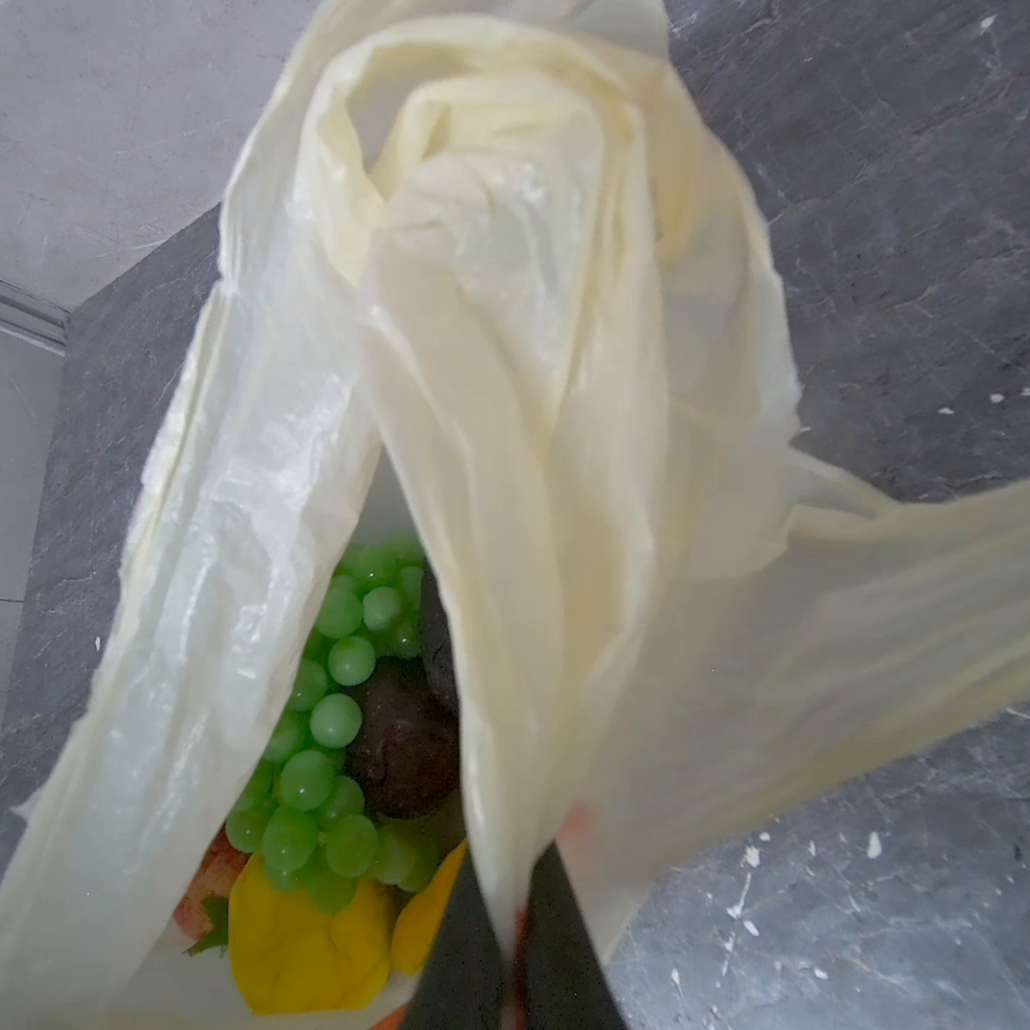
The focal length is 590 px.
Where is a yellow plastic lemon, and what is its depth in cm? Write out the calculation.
Location: (311, 962)
Opposite edges: (229, 933), (389, 940)
Size in the image = sqrt((389 - 229)^2 + (940 - 933)^2) = 160 px
True size: about 6.0 cm
Distance from the camera = focal length * true size / size in the image = 590 * 6.0 / 160 = 22.1 cm
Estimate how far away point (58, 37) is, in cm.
39.3
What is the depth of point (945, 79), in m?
0.216
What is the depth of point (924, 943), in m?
0.172
